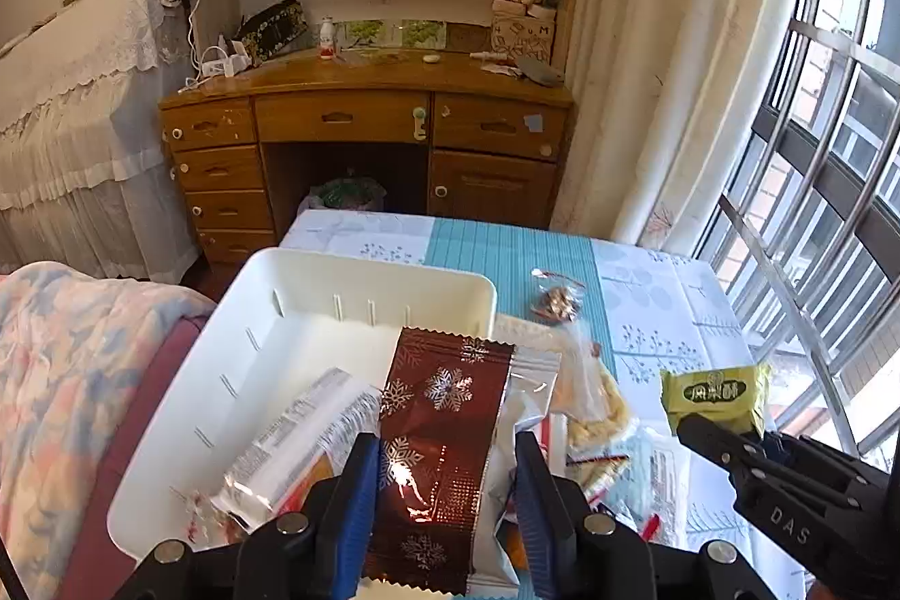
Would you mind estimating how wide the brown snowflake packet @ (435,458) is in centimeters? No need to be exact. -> 3 cm
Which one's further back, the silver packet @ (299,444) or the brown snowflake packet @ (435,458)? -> the silver packet
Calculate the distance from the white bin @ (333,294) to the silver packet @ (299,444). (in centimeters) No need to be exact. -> 18 cm
